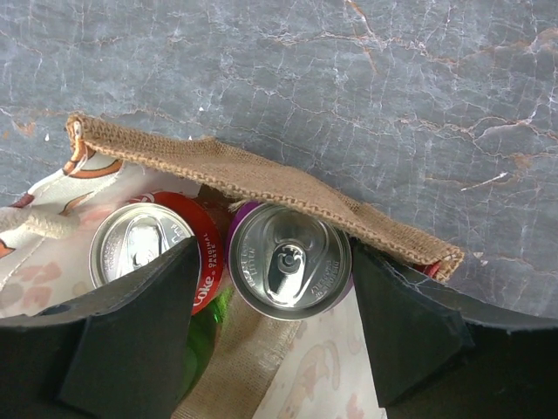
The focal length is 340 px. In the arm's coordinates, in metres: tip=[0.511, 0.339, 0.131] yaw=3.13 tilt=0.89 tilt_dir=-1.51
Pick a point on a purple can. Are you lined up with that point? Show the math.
Purple can: at (289, 261)
Where the gripper would land if lowered straight down: (274, 248)
Error right in the picture ~ 0.006 m
Error up in the picture ~ -0.005 m
Picture right, in the arm's axes = (cos(yaw), sin(yaw)) = (cos(3.13), sin(3.13)) = (-1.000, 0.012)
Picture up, in the arm's axes = (-sin(yaw), cos(yaw)) = (-0.012, -1.000)
Move = error right * picture right + error up * picture up = 0.006 * (-1.000, 0.012) + (-0.005) * (-0.012, -1.000) = (-0.006, 0.005) m
Target = tip + move = (0.511, 0.339) + (-0.006, 0.005) = (0.505, 0.344) m
Length of the move = sqrt((-0.006)**2 + 0.005**2) = 0.008 m
Lined up (within 0.02 m)? 0.008 < 0.02, so yes
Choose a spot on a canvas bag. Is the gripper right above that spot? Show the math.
Canvas bag: at (255, 342)
Where the gripper would land if lowered straight down: (274, 248)
Error right in the picture ~ -0.028 m
Error up in the picture ~ -0.087 m
Picture right, in the arm's axes = (cos(yaw), sin(yaw)) = (cos(3.13), sin(3.13)) = (-1.000, 0.012)
Picture up, in the arm's axes = (-sin(yaw), cos(yaw)) = (-0.012, -1.000)
Move = error right * picture right + error up * picture up = -0.028 * (-1.000, 0.012) + (-0.087) * (-0.012, -1.000) = (0.029, 0.087) m
Target = tip + move = (0.511, 0.339) + (0.029, 0.087) = (0.540, 0.426) m
Length of the move = sqrt(0.029**2 + 0.087**2) = 0.092 m
Lined up (within 0.02 m)? 0.092 >= 0.02, so no
